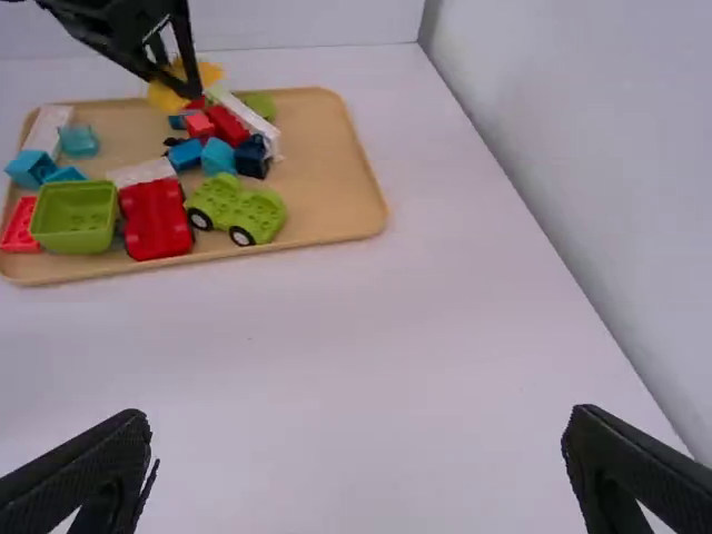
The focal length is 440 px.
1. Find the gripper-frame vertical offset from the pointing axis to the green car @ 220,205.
down by 58 millimeters
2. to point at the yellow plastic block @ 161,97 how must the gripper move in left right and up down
left by 176 millimeters; up by 45 millimeters
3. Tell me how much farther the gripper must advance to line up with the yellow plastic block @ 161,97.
342 millimeters
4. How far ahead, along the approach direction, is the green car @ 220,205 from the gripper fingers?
355 millimeters
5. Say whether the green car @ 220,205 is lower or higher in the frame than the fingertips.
higher
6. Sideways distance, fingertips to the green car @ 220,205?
left by 140 millimeters
